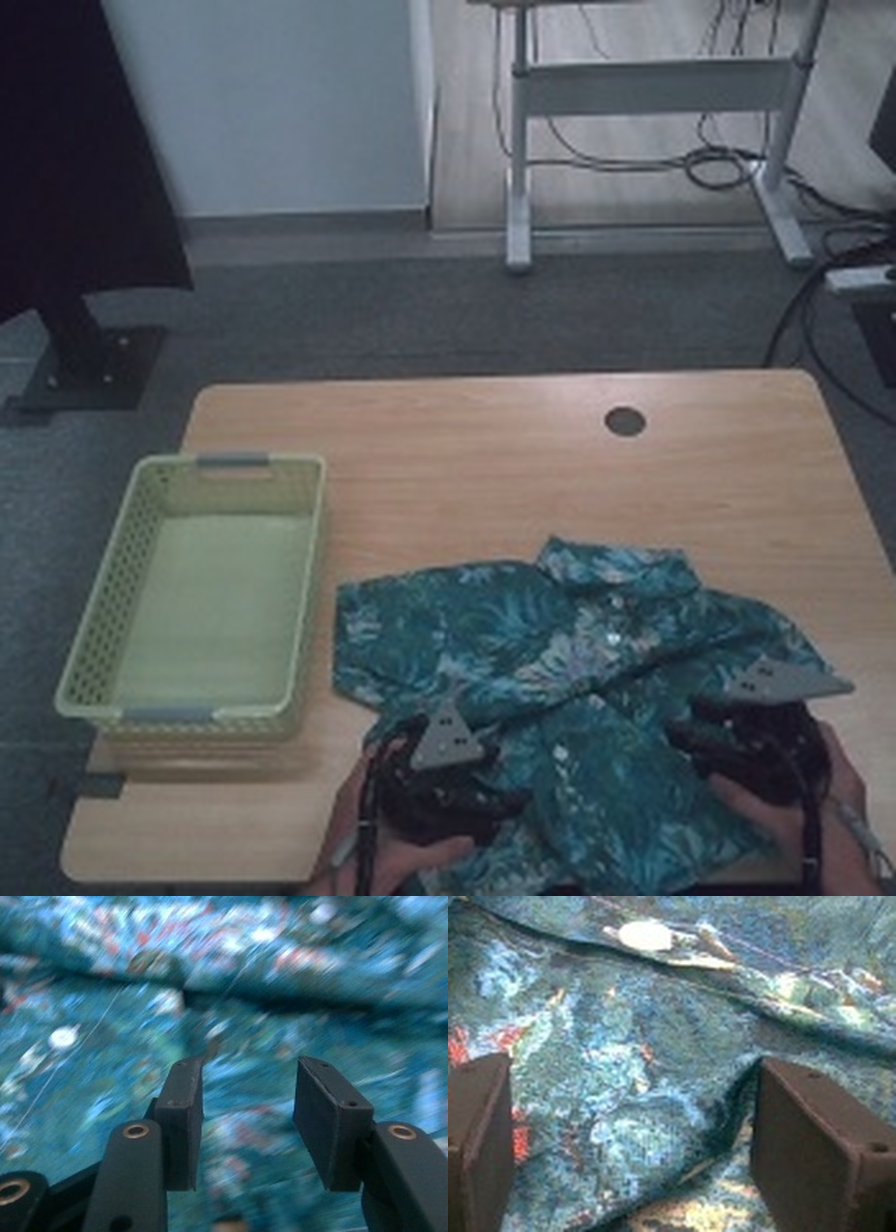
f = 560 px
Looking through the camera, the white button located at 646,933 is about 0.137 m away.
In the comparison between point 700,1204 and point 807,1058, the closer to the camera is point 700,1204.
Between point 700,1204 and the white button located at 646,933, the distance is 0.070 m.
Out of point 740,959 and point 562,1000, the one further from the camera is point 740,959.
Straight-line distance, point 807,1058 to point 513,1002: 0.061 m.
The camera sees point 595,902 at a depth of 0.142 m.
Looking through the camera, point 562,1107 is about 0.096 m away.
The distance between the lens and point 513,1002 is 0.112 m.
